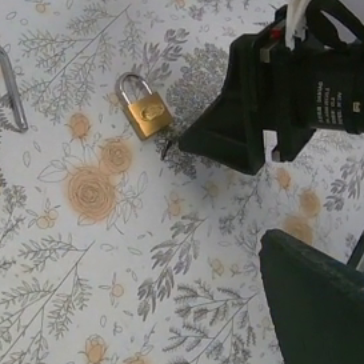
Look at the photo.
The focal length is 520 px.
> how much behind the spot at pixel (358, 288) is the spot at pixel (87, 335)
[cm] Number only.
26.8
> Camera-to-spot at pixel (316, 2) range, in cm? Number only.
35.4
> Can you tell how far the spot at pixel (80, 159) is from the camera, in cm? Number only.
40.6
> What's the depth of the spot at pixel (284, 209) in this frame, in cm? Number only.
52.2
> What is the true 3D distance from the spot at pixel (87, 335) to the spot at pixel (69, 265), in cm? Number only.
5.1
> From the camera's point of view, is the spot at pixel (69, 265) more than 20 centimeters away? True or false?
true
